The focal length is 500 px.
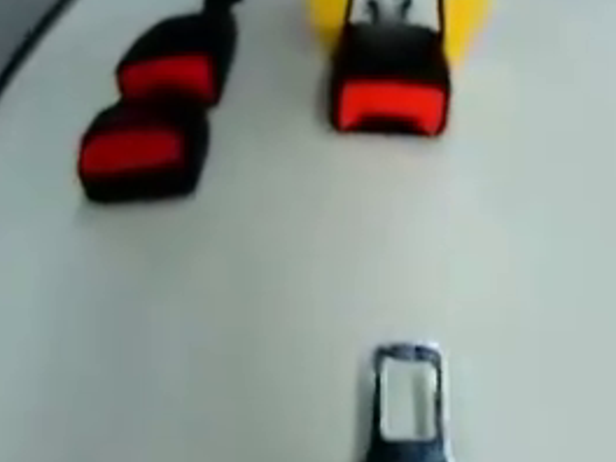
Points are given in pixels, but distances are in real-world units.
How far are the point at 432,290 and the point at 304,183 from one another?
6.9 centimetres

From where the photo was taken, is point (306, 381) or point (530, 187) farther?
point (530, 187)

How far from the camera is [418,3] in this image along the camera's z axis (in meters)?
0.30

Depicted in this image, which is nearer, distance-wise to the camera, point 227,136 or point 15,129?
point 227,136

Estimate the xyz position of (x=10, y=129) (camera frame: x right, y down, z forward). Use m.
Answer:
(-0.174, -0.068, 0.248)

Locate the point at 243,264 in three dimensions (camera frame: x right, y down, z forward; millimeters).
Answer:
(-23, 12, 177)

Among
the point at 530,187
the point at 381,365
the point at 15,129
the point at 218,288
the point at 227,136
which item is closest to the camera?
the point at 381,365

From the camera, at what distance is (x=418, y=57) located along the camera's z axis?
0.20m

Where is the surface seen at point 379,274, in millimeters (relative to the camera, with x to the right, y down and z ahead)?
(25, 15, 172)

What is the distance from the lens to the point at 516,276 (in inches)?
6.67

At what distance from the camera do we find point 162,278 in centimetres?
17.6

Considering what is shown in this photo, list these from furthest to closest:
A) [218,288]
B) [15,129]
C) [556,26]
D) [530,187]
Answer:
[556,26], [15,129], [530,187], [218,288]

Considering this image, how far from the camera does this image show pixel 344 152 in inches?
8.28

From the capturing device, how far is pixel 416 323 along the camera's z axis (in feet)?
0.52

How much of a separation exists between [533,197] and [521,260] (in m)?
0.04

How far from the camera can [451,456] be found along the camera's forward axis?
130 millimetres

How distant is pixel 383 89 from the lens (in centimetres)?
19.7

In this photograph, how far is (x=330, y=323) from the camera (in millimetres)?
161

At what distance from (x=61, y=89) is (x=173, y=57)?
4.13 inches

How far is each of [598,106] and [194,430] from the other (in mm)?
257

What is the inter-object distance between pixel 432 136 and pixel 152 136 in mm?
116

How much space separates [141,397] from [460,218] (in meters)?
0.13

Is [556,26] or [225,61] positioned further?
[556,26]
